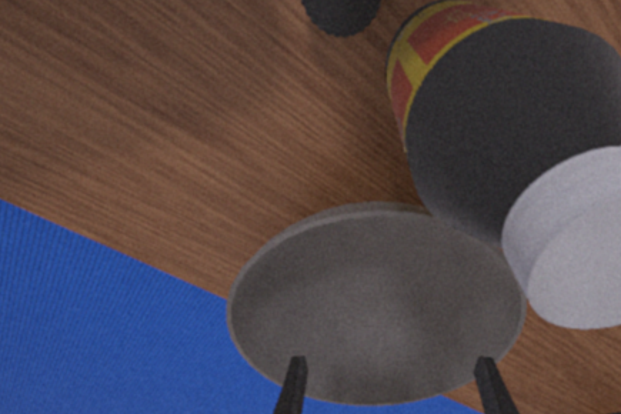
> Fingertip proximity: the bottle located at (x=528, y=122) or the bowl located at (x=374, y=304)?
the bottle
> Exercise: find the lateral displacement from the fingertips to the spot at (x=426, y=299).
right 1.5 in
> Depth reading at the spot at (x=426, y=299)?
~10.8 in
